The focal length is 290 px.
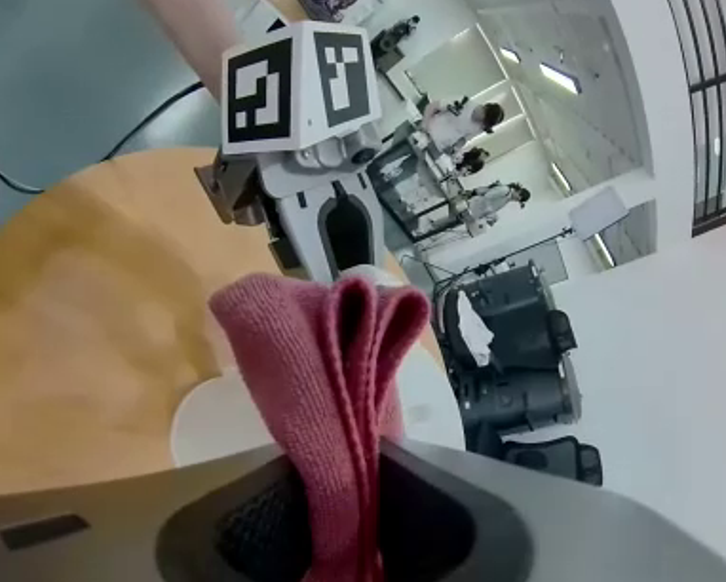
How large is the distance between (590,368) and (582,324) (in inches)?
19.12

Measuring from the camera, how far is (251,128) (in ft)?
0.45

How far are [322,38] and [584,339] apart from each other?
10.757ft

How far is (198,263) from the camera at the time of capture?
13.73 inches

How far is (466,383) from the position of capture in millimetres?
2271

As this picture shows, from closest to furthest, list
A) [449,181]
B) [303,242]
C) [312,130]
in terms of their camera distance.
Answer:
[312,130] < [303,242] < [449,181]

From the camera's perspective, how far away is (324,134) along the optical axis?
14.1 centimetres

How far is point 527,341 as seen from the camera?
83.56 inches

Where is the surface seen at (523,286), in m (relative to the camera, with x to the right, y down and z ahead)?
(1.442, -0.044, 2.416)

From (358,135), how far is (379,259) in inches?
3.93

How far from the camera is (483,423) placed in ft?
6.61

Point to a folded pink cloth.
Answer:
(324,406)

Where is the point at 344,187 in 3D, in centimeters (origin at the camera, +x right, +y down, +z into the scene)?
(-1.3, -7.6, 20.5)

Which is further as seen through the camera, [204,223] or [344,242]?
[204,223]

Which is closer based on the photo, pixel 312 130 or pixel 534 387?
pixel 312 130

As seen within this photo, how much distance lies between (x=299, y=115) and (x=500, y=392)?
238.8 centimetres

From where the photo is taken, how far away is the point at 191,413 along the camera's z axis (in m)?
0.28

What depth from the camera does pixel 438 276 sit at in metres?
3.09
